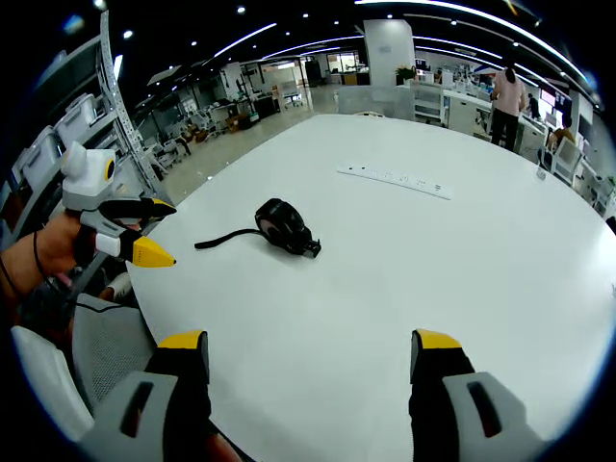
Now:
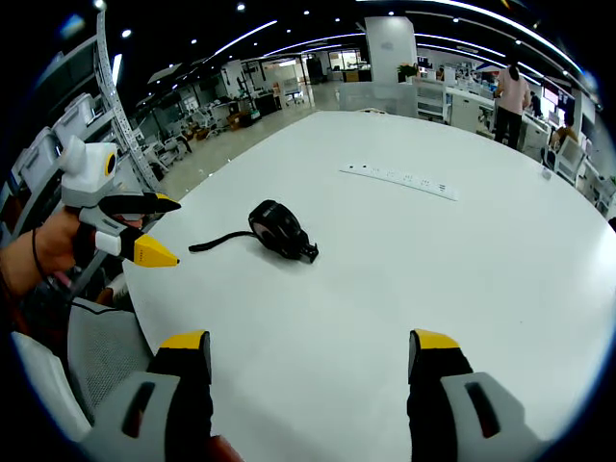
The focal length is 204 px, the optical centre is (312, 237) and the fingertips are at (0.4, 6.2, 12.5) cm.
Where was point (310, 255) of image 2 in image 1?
[313, 250]
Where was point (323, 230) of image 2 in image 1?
[325, 229]
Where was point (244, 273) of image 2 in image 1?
[250, 269]
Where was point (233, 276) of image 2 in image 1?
[238, 272]
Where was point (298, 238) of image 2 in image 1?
[302, 234]
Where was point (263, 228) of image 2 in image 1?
[269, 224]
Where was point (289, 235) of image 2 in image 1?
[294, 231]
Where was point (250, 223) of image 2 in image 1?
[257, 220]
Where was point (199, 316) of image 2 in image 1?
[200, 313]
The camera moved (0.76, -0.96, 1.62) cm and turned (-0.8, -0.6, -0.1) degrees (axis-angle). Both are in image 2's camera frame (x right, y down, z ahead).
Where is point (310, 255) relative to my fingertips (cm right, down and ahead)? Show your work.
In image 1: (313, 250)
Lens distortion: small
Without the rotation = (313, 250) rotated by (0.8, 0.6, 0.1) degrees = (315, 247)
Parallax in y = 247 − 255 = -8 px, too small to triangulate
Estimated depth ≈ 31.1 cm
Right of the camera = (x − centre x) × depth ÷ focal length = (310 − 312) × 31.1 ÷ 204 = -0.3 cm
Down from the camera = (y − centre y) × depth ÷ focal length = (255 − 237) × 31.1 ÷ 204 = 2.7 cm
From the fingertips = (right, down, depth) − fingertips = (-0.3, 2.7, 31.1) − (0.4, 6.2, 12.5) = (-0.7, -3.5, 18.6) cm
Between the fingers? no
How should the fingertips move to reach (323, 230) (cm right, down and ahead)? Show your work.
In image 1: (325, 229)
Lens distortion: small
Without the rotation = (325, 229) rotated by (0.8, 0.6, 0.1) degrees = (327, 226)
Parallax in x = 327 − 323 = 4 px, too small to triangulate
Estimated depth ≈ 36.0 cm
Right of the camera ≈ 2.1 cm
Down from the camera ≈ -1.3 cm
From the fingertips = (right, down, depth) − fingertips = (2.1, -1.3, 36.0) − (0.4, 6.2, 12.5) = (1.7, -7.5, 23.5) cm
Between the fingers? no
